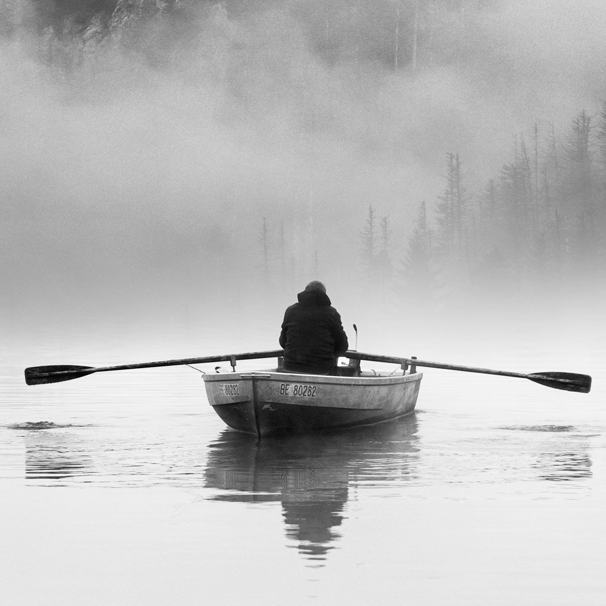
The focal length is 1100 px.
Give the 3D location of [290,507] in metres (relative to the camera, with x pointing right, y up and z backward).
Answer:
(-0.11, -1.83, -9.79)

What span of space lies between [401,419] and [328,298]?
3900 millimetres

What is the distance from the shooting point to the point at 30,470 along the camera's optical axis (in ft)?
40.4

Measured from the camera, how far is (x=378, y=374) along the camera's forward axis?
20.2m

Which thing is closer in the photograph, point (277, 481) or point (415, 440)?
point (277, 481)

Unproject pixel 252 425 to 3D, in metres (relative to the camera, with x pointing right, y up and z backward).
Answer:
(-0.70, -1.72, -15.40)

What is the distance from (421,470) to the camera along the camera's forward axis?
12.2m

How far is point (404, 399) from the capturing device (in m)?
18.6

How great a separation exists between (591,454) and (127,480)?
5911 millimetres

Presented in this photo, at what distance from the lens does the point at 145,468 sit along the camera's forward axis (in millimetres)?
12445

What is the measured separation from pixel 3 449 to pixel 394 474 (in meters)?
5.49

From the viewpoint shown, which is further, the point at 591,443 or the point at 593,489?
the point at 591,443

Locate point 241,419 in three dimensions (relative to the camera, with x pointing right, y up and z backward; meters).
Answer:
(-0.87, -1.66, -15.59)

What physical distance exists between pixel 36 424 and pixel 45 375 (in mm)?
876

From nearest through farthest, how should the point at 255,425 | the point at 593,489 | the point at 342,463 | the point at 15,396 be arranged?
the point at 593,489
the point at 342,463
the point at 255,425
the point at 15,396

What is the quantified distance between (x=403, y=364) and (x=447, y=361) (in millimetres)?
20340

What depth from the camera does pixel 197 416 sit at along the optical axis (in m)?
19.6

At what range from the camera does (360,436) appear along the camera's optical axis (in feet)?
52.3

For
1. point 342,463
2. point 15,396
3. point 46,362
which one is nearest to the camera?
point 342,463

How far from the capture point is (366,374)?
65.0ft

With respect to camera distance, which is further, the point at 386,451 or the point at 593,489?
the point at 386,451

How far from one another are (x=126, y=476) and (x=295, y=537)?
3773 mm

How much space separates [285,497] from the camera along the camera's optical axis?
10.3 meters
